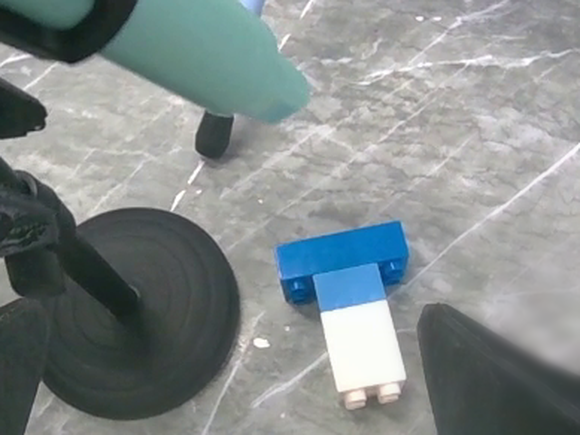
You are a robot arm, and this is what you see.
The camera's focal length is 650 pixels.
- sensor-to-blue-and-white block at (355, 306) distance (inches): 12.1
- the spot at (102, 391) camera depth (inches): 12.5
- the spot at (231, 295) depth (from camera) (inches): 13.2
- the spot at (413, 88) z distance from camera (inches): 15.5
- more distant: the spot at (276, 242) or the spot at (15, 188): spot at (276, 242)
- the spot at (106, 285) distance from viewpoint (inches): 11.5
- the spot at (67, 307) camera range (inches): 13.2
